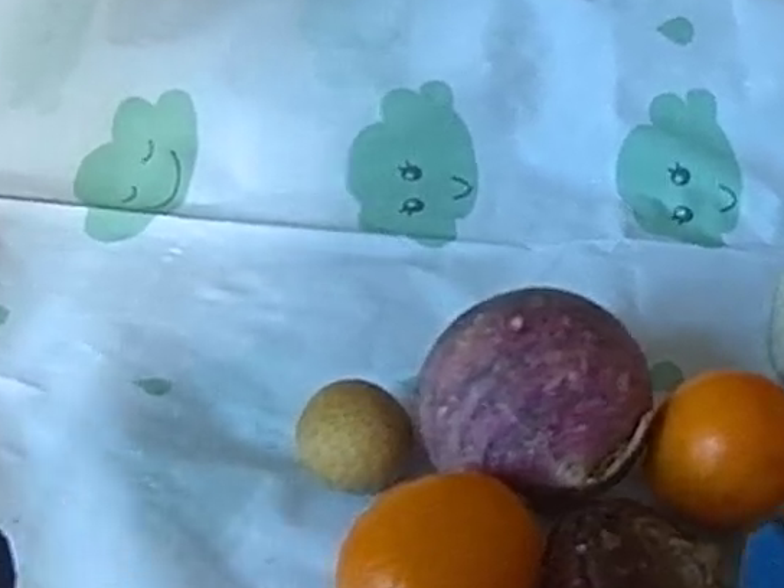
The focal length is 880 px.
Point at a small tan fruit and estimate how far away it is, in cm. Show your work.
Pixel: (352, 435)
Edges: (327, 485), (388, 393)
Span in the image = √((388 − 327)² + (485 − 393)²) = 110 px
Real span ≈ 2.5 cm
Distance = focal length × real span / span in the image = 880 × 2.5 / 110 = 20.0 cm
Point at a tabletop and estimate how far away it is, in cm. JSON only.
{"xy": [169, 326], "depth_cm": 24.5}
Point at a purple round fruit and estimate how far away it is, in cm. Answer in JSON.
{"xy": [535, 389], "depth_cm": 17.2}
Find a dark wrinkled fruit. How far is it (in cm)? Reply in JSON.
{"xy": [633, 568], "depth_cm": 14.5}
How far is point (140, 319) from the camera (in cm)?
24.7
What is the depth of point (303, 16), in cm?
31.5
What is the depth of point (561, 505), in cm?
17.1
